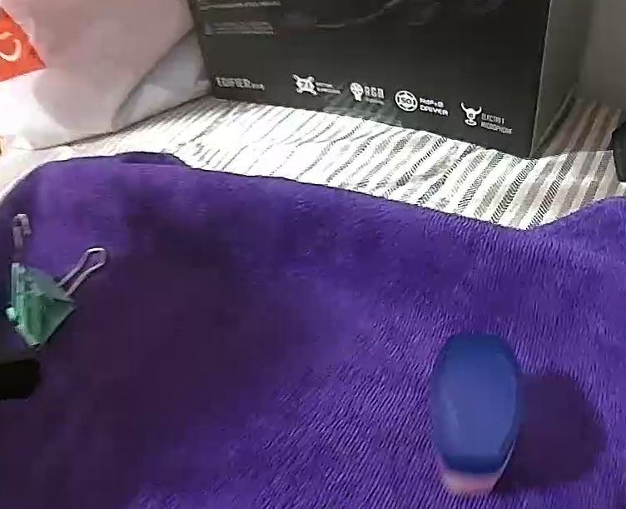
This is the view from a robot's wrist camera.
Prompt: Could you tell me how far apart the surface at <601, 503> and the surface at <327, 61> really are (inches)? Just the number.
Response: 9.4

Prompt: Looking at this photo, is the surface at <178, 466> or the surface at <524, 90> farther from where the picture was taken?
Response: surface at <524, 90>

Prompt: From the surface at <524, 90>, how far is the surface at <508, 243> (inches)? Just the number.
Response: 4.0

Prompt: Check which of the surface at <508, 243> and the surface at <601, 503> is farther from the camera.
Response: surface at <508, 243>

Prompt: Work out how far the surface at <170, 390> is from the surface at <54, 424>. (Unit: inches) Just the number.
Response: 2.2

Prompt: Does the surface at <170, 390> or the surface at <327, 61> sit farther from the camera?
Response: surface at <327, 61>

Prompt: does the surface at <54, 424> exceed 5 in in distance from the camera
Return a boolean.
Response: true

